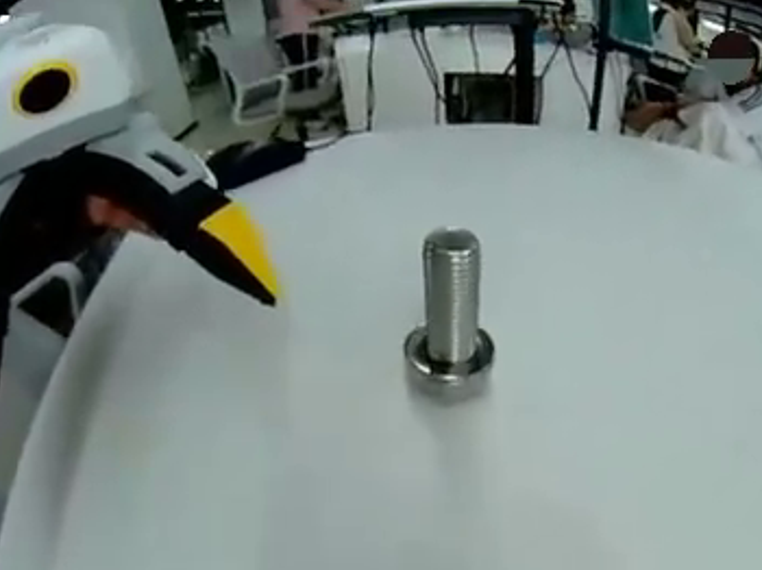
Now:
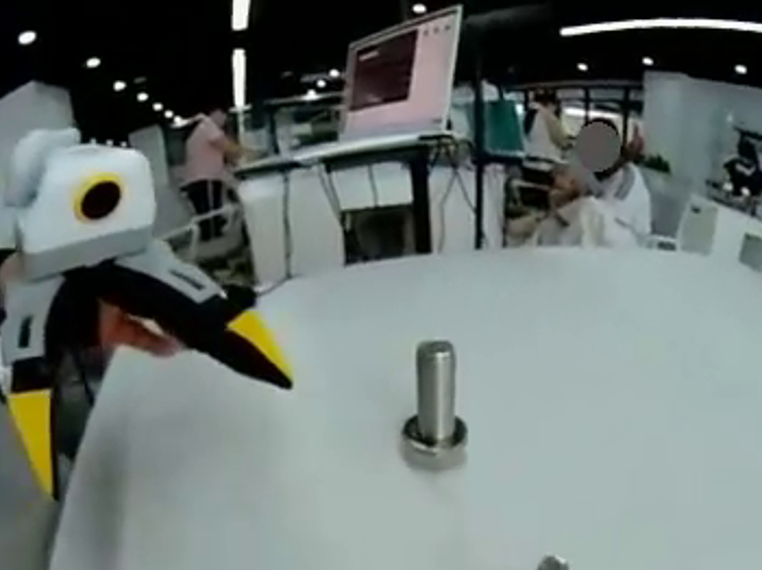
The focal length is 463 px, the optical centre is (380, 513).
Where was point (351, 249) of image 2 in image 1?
[454, 111]
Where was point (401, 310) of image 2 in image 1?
[467, 183]
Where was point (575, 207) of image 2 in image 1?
[697, 111]
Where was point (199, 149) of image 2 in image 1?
[291, 4]
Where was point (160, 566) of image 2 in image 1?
[110, 490]
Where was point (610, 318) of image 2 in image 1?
[722, 242]
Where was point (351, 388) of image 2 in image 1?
[375, 276]
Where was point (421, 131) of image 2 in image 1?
out of view
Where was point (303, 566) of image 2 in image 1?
[249, 518]
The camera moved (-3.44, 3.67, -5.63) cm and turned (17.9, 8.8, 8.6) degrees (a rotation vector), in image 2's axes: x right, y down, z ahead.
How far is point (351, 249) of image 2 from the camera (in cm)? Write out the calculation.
In image 1: (454, 111)
Lens distortion: too large to triangulate
Depth ≈ 188.6 cm
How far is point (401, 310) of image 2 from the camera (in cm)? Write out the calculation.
In image 1: (467, 183)
Lens distortion: too large to triangulate
Depth ≈ 40.8 cm
